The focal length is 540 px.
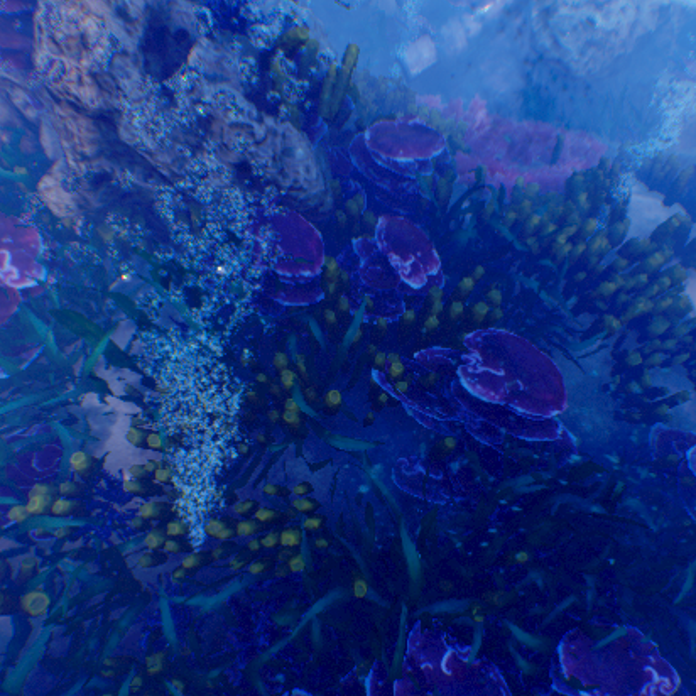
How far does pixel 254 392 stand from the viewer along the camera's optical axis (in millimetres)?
4839

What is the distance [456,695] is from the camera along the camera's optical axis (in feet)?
12.3

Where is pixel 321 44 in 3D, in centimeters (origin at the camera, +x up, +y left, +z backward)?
(360, 26, -722)

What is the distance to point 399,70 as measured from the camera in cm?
1293

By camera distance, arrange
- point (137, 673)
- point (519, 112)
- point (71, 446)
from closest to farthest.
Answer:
1. point (137, 673)
2. point (71, 446)
3. point (519, 112)

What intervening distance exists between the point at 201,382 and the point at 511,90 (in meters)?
12.0

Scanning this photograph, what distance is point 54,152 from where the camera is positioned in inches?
245

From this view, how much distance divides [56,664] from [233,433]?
2405 millimetres

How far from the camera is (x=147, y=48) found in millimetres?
5235

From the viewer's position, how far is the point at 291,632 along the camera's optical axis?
13.4ft

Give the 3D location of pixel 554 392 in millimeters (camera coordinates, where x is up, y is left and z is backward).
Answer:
(-413, -1843, -4616)

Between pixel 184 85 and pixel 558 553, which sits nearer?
pixel 558 553

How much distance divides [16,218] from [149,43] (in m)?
2.26

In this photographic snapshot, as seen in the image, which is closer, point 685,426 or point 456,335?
point 456,335

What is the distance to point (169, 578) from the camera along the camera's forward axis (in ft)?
15.4

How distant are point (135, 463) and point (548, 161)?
8749mm

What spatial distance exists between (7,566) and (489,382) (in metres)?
4.46

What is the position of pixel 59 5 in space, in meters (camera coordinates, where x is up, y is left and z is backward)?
(2.67, 2.26, -5.02)

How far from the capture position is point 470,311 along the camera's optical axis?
5.35 meters

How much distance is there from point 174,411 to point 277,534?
1509mm

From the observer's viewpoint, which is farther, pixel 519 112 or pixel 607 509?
pixel 519 112

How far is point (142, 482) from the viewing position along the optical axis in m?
4.81

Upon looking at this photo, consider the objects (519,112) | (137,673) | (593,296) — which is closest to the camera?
(137,673)
